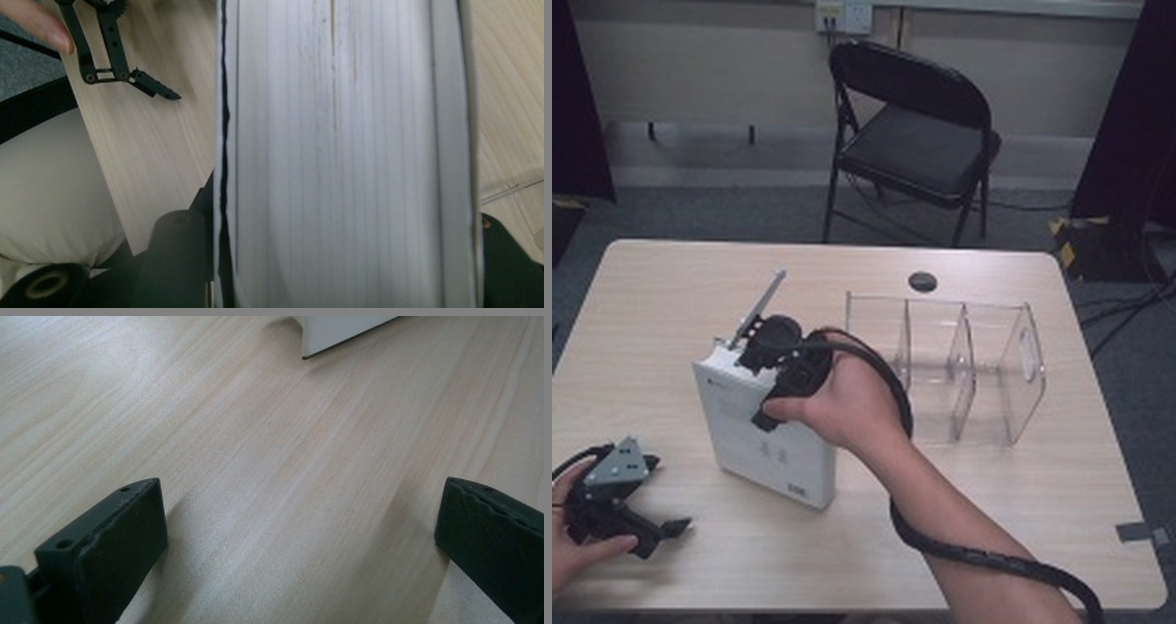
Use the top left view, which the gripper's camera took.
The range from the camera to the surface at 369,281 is 6.1 centimeters.
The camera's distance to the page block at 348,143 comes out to 6.3 centimeters.
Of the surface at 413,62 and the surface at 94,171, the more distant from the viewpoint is the surface at 94,171.
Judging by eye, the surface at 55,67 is 104.3 centimeters from the camera.
